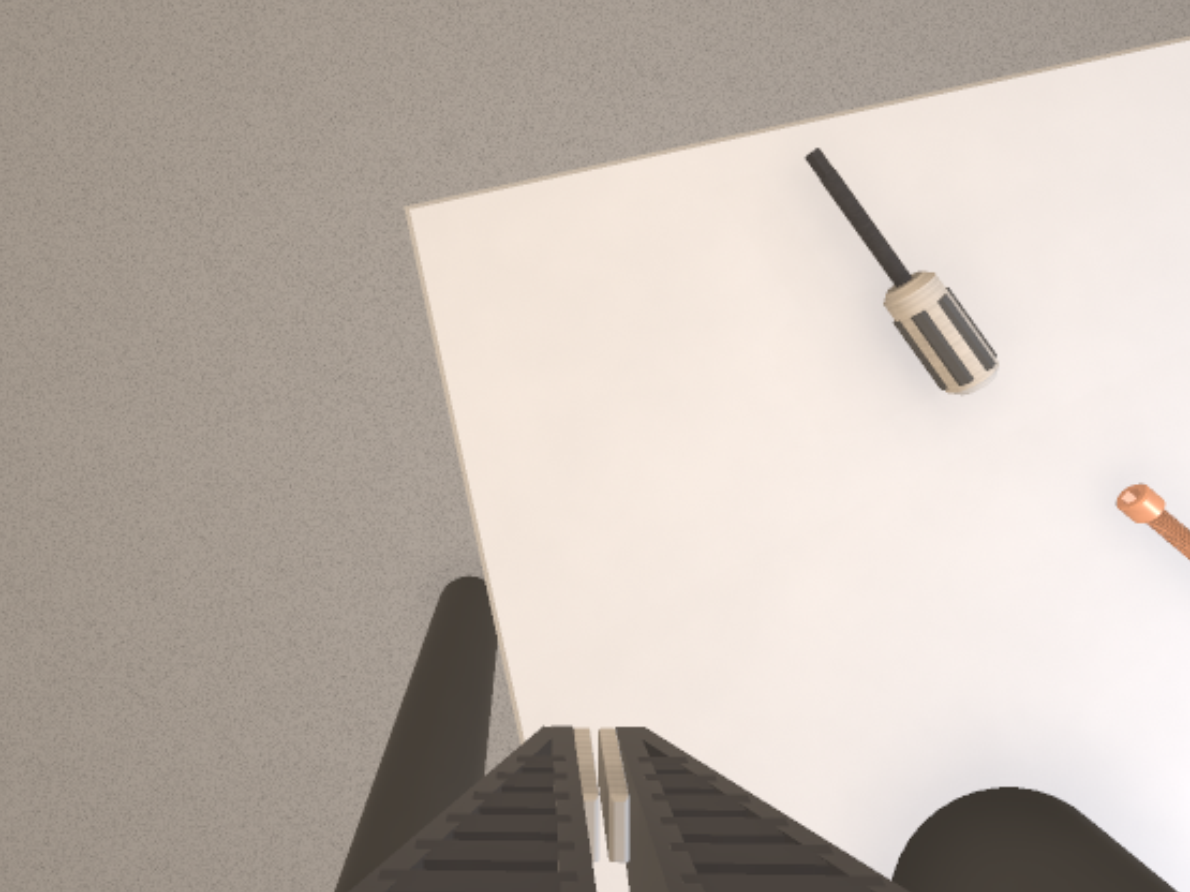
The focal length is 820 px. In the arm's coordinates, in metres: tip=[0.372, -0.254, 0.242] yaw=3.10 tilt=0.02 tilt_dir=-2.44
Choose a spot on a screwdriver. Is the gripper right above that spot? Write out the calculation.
Screwdriver: pixel (918, 303)
Going straight down, the gripper lands at: (547, 486)
Offset right in the image ≈ 0.127 m
Offset up in the image ≈ 0.067 m
Image right, in the arm's axes = (cos(yaw), sin(yaw)) = (cos(3.10), sin(3.10)) = (-0.999, 0.042)
Image up, in the arm's axes = (-sin(yaw), cos(yaw)) = (-0.042, -0.999)
Move = offset right · image right + offset up · image up = 0.127 · (-0.999, 0.042) + 0.067 · (-0.042, -0.999) = (-0.130, -0.062) m
New position = tip + move = (0.372, -0.254) + (-0.130, -0.062) = (0.242, -0.316) m
Length of the move = √((-0.130)² + (-0.062)²) = 0.144 m
Lined up (within 0.02 m)? 0.144 ≥ 0.02, so no
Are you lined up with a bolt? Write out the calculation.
Bolt: pixel (1178, 534)
Going straight down, the gripper lands at: (547, 486)
Offset right in the image ≈ 0.225 m
Offset up in the image ≈ -0.015 m
Image right, in the arm's axes = (cos(yaw), sin(yaw)) = (cos(3.10), sin(3.10)) = (-0.999, 0.042)
Image up, in the arm's axes = (-sin(yaw), cos(yaw)) = (-0.042, -0.999)
Move = offset right · image right + offset up · image up = 0.225 · (-0.999, 0.042) + (-0.015) · (-0.042, -0.999) = (-0.224, 0.024) m
New position = tip + move = (0.372, -0.254) + (-0.224, 0.024) = (0.148, -0.230) m
Length of the move = √((-0.224)² + 0.024²) = 0.225 m
Lined up (within 0.02 m)? 0.225 ≥ 0.02, so no
